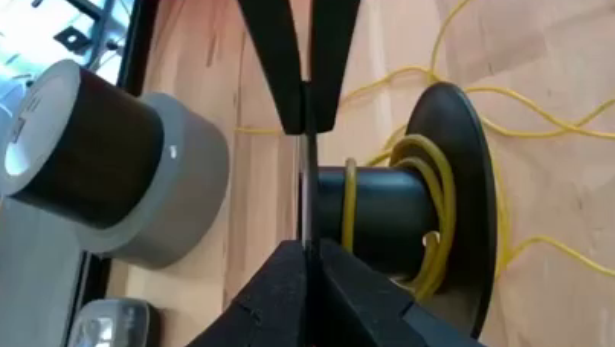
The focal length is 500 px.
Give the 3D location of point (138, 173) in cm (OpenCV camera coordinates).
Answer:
(-12.0, 0.0, 33.9)

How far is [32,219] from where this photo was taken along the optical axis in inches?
94.57

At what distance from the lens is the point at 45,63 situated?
3.17m

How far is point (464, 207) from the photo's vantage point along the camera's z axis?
0.367 ft

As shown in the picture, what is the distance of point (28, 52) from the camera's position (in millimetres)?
3396

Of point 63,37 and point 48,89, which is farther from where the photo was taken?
point 63,37

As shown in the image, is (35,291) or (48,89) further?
(35,291)

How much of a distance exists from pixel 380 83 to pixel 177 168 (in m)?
0.15

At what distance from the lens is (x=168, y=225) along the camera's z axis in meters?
0.35

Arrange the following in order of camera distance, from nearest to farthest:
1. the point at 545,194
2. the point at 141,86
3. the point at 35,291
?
the point at 545,194 → the point at 141,86 → the point at 35,291

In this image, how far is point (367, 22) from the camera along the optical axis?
14.14 inches

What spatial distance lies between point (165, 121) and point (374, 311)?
32.4cm

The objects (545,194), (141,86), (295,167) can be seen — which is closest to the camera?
(545,194)

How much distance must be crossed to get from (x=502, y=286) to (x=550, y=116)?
87 mm

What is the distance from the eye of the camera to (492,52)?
291 millimetres

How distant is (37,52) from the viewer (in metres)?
3.31

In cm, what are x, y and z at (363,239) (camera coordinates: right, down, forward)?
(1.3, 1.5, 11.8)

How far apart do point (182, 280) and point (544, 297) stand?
9.50 inches

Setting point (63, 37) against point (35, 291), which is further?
point (63, 37)

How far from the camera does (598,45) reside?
0.844 feet

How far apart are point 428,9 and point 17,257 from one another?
8.488ft

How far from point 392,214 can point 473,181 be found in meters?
0.02

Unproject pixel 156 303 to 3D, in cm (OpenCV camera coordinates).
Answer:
(-11.7, 10.0, 36.9)
